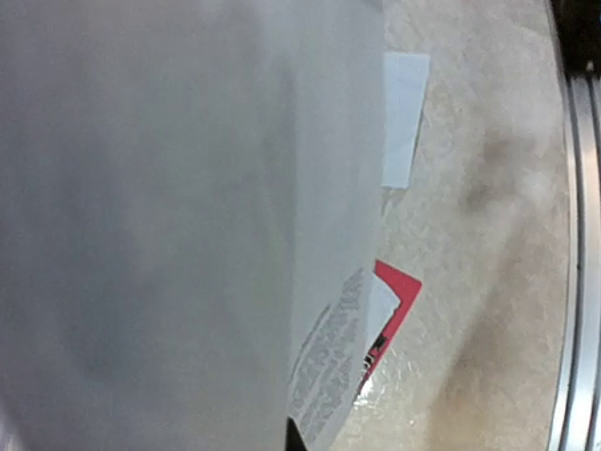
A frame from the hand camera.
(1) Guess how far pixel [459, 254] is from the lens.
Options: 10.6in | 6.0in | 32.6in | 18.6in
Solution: 18.6in
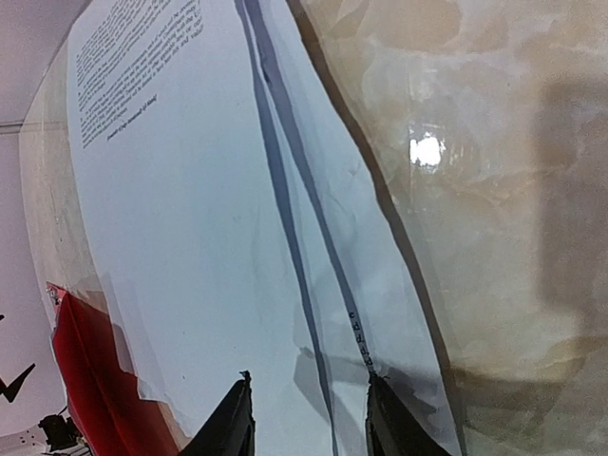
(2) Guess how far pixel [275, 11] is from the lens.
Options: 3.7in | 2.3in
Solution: 3.7in
